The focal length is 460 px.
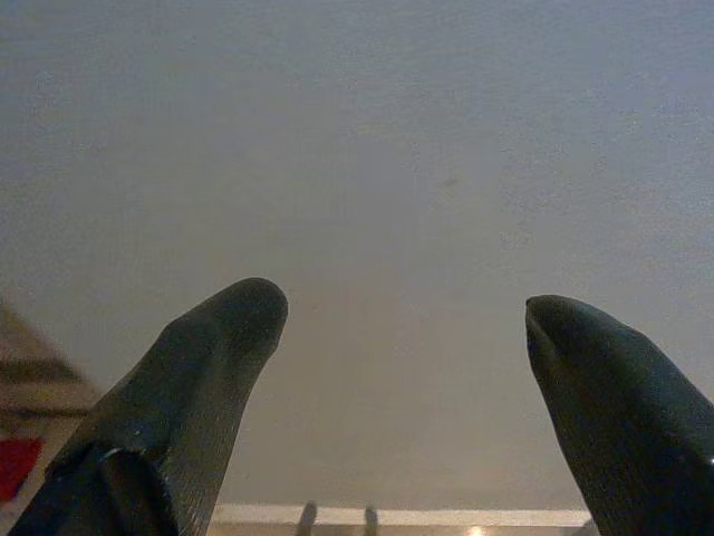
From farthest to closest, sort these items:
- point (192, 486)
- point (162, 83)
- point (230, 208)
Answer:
point (230, 208)
point (162, 83)
point (192, 486)

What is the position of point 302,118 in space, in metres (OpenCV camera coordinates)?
(-0.030, -0.078, 0.239)

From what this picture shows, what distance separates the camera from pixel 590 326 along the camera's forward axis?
0.268 feet

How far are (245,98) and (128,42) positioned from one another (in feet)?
0.192

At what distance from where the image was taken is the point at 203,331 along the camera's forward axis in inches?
2.93

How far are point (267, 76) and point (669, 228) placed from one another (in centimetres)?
25.0

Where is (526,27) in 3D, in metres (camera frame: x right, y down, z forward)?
(0.074, -0.108, 0.203)

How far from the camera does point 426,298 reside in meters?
0.331

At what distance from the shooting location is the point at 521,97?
0.225 m

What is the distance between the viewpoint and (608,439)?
70 millimetres

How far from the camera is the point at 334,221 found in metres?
0.286

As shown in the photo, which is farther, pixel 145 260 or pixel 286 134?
pixel 145 260

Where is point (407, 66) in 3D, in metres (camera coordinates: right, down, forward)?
(0.023, -0.096, 0.218)

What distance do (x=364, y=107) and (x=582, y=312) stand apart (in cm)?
17.6

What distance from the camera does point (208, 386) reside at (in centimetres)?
6.8

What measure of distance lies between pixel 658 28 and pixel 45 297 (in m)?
0.436

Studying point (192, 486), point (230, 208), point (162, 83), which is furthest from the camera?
point (230, 208)

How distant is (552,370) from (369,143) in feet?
0.601

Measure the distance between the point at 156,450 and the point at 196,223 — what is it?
0.837 feet

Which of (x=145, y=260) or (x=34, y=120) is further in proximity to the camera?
(x=145, y=260)

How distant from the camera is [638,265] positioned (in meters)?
0.297

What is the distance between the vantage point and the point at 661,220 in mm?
271

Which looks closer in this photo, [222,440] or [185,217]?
[222,440]
